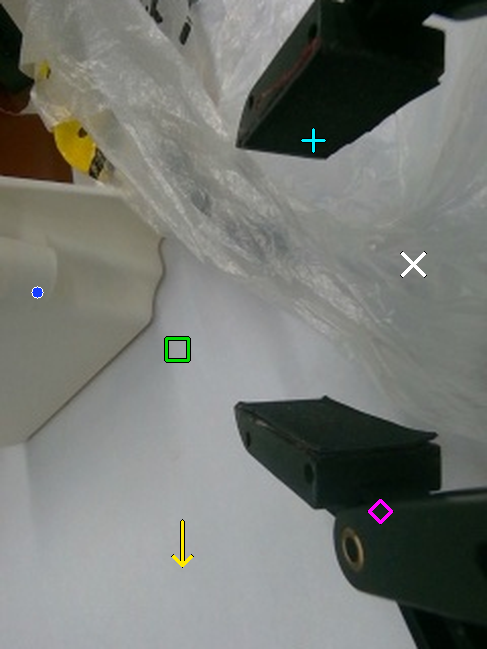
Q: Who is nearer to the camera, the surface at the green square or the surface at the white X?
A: the surface at the white X
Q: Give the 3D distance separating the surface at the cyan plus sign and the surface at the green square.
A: approximately 10.8 centimeters
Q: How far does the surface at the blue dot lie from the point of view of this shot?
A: approximately 14.0 centimeters
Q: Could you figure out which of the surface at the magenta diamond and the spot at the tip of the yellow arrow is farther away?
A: the spot at the tip of the yellow arrow
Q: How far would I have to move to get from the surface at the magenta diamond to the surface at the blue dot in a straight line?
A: approximately 12.2 centimeters
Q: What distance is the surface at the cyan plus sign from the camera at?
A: approximately 9.1 centimeters
